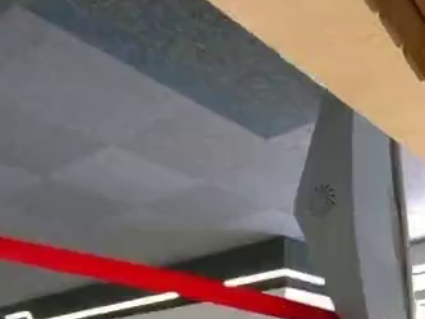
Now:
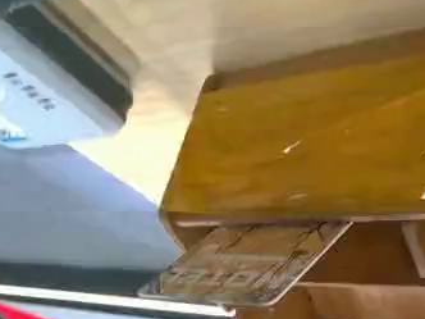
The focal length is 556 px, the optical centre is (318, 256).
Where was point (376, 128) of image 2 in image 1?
out of view
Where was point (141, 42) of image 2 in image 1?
out of view
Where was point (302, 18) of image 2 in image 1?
out of view
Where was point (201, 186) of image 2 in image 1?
out of view
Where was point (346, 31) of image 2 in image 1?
out of view
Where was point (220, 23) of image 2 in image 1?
out of view
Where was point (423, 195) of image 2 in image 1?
out of view
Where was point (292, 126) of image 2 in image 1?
out of view
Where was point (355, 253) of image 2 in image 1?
out of view
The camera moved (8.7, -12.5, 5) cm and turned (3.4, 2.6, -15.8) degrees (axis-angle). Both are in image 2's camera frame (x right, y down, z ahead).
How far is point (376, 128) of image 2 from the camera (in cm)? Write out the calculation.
In image 1: out of view, so can't triangulate
Estimated depth ≈ 17.5 cm
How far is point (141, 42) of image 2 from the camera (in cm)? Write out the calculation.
In image 1: out of view, so can't triangulate
Estimated depth ≈ 22.6 cm
